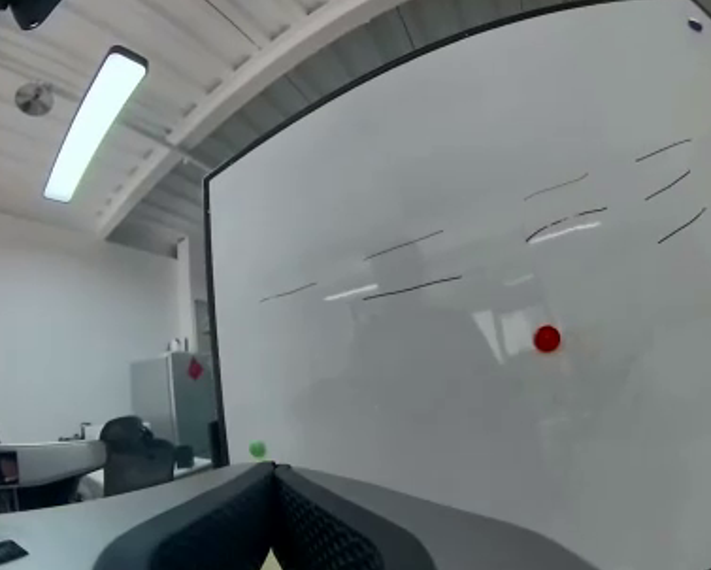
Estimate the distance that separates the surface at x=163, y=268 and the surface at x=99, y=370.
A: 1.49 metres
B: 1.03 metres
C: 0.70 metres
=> A: 1.49 metres
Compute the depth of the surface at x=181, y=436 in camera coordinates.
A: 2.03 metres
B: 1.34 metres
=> A: 2.03 metres
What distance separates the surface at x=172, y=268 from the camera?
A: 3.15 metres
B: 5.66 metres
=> A: 3.15 metres
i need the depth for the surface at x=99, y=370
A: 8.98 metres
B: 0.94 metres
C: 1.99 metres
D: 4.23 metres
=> C: 1.99 metres
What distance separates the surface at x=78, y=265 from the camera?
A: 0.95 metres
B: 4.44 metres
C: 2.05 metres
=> C: 2.05 metres
